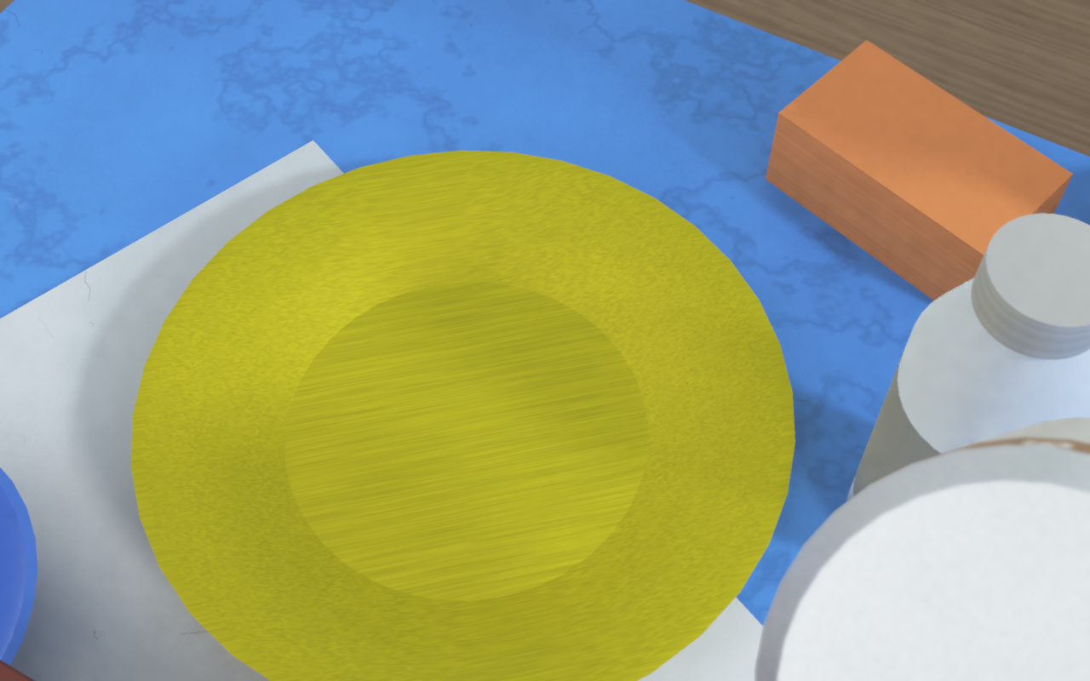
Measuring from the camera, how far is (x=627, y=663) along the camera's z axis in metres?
0.37

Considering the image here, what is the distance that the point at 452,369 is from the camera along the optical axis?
0.43m

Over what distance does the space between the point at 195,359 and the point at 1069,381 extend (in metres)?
0.24

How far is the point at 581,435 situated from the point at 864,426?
0.09m

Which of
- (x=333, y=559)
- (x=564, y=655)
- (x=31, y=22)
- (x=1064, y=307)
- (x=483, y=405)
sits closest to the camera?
(x=1064, y=307)

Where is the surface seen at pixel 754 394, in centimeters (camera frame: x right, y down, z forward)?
(6.1, 1.6, 41.5)

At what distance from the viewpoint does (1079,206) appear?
0.47 metres

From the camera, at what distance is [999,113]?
1379mm

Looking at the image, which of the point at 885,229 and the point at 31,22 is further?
the point at 31,22

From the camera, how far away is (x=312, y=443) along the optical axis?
0.42 meters

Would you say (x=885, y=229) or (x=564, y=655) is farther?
(x=885, y=229)

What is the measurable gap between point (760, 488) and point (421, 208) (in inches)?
5.63

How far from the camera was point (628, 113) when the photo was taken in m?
0.50

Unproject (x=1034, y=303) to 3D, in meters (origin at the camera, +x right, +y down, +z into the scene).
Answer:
(0.103, -0.008, 0.301)

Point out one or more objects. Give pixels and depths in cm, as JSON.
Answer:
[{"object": "block", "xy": [907, 169], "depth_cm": 44.1}]

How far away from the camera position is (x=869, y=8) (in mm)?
1456

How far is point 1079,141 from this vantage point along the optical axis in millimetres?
1360

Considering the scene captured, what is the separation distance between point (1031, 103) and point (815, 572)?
131.4cm
